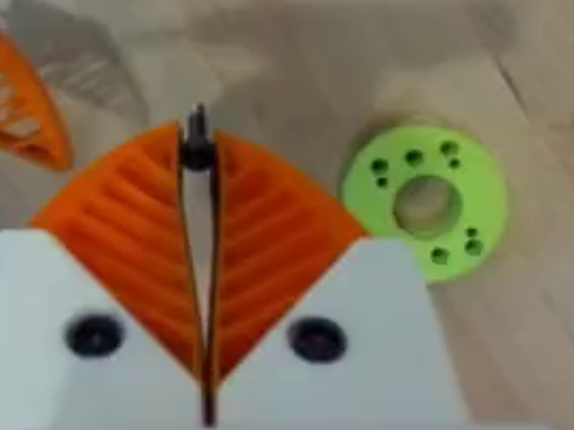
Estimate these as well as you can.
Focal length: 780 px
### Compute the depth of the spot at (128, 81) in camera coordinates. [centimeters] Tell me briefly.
The depth of the spot at (128, 81) is 43.6 centimeters.

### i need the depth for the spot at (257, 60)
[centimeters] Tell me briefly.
The spot at (257, 60) appears at a camera distance of 43.6 centimeters.

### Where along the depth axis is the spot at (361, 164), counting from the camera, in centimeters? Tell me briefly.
The distance between the lens and the spot at (361, 164) is 43.4 centimeters.

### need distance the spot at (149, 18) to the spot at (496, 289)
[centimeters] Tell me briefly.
As the crow flies, the spot at (149, 18) to the spot at (496, 289) is 25.5 centimeters.

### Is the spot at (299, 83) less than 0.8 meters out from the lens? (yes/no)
Yes

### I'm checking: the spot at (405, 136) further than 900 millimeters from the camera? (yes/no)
No

